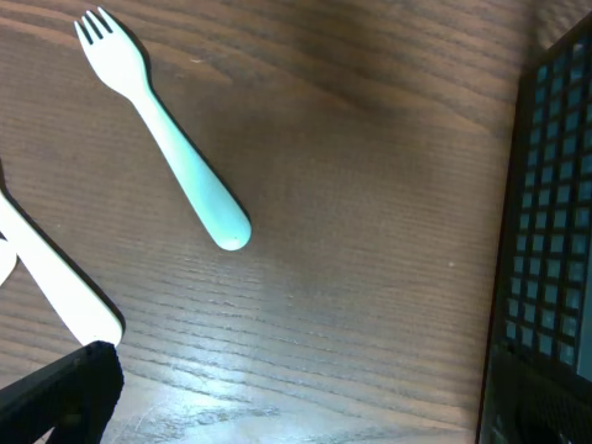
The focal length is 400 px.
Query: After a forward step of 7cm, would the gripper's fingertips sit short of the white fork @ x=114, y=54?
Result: yes
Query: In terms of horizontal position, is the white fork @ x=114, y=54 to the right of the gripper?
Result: no
